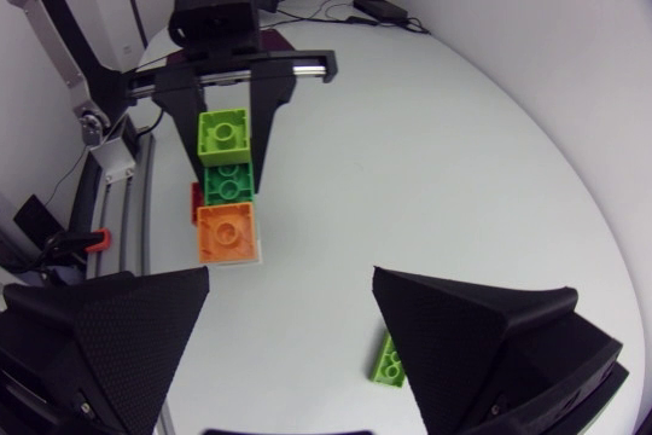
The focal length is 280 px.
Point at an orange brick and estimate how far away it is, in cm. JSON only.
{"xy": [226, 221], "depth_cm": 14.8}
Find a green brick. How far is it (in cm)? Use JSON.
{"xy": [223, 133], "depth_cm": 16.9}
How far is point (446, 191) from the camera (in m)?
0.365
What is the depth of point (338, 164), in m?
0.399
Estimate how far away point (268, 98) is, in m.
0.166
